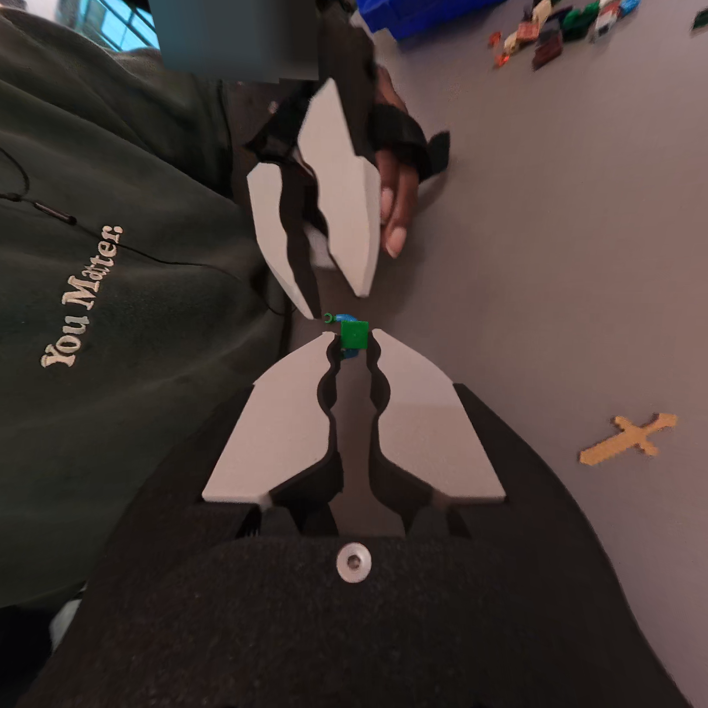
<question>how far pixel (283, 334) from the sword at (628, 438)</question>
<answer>28.0 centimetres</answer>
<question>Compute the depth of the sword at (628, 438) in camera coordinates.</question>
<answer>12.0 centimetres</answer>
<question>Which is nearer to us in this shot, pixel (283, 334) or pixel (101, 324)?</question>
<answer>Pixel (101, 324)</answer>
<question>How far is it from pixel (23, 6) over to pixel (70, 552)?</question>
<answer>744.0 centimetres</answer>
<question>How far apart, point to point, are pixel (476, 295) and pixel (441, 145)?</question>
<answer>14.3 centimetres</answer>
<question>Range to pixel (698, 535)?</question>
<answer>10.2 centimetres</answer>
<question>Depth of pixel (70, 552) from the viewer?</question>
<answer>20.3 centimetres</answer>
